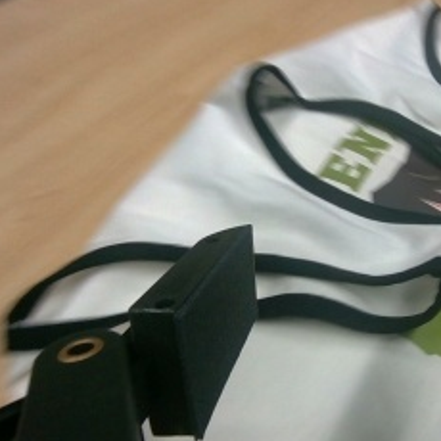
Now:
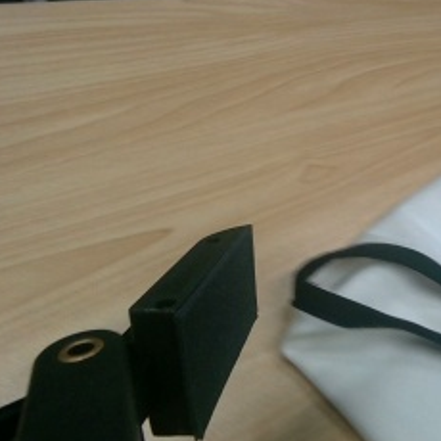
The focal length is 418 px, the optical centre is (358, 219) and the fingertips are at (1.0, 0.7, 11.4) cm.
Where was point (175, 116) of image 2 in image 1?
out of view
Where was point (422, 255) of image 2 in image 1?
[143, 244]
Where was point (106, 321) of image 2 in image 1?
out of view
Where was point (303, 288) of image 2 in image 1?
[19, 331]
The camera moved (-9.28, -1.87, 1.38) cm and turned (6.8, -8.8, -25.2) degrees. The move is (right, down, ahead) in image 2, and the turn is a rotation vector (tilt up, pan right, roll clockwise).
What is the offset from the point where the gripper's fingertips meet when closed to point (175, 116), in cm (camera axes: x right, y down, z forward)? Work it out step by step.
In image 1: out of view, so can't triangulate
Estimated depth: about 21.2 cm
Right of the camera = (x - centre x) * depth / focal length = (175 - 358) * 21.2 / 418 = -9.3 cm
Down from the camera = (y - centre y) * depth / focal length = (116 - 219) * 21.2 / 418 = -5.2 cm
From the fingertips = (right, down, depth) - fingertips = (-9.3, -5.2, 21.2) - (1.0, 0.7, 11.4) = (-10.3, -5.9, 9.8) cm
Is that point where the fingertips would close? no
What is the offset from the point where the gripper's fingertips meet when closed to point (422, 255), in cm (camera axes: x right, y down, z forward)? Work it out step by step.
In image 1: (143, 244)
Lens distortion: small
Corrected for the turn = (143, 244) rotated by (-6.8, 8.8, 25.2) degrees = (216, 214)
Shift in x = 216 - 422 = -206 px
Pixels from centre = 216 - 358 = -142 px
Depth = (focal length * move right - pixels from centre * move ahead) / shift = (418 * (-9.28) - (-142) * 1.38) / (-206) = (-3879.04 - (-195.96)) / (-206) = -3683.08 / (-206) = 17.9 cm
Right of the camera = (x - centre x) * depth / focal length = (422 - 358) * 17.9 / 418 = 2.7 cm
Down from the camera = (y - centre y) * depth / focal length = (255 - 219) * 17.9 / 418 = 1.5 cm
From the fingertips = (right, down, depth) - fingertips = (2.7, 1.5, 17.9) - (1.0, 0.7, 11.4) = (1.7, 0.8, 6.5) cm
Is that point where the fingertips would close? no
